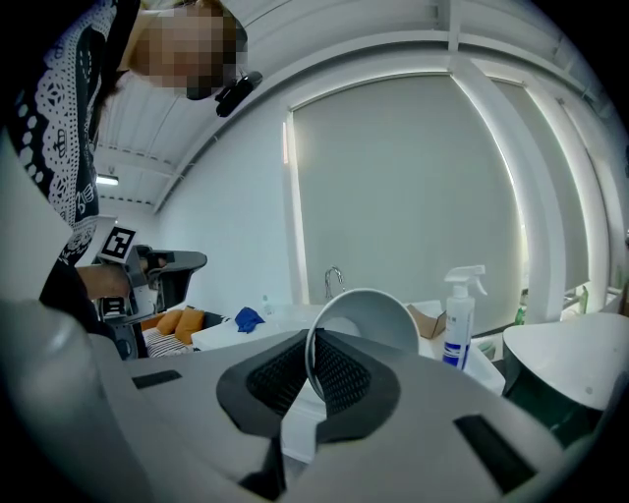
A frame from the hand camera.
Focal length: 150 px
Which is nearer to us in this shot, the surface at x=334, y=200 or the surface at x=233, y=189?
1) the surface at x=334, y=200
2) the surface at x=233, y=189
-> 1
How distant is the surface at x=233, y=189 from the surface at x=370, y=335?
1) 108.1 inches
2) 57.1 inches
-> 2
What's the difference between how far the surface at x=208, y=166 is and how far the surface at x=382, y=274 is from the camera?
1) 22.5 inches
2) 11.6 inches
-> 1
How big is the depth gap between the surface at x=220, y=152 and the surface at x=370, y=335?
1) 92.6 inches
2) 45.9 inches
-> 2
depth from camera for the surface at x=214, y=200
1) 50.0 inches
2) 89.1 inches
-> 1
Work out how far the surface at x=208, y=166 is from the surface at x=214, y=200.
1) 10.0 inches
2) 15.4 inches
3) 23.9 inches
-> 3
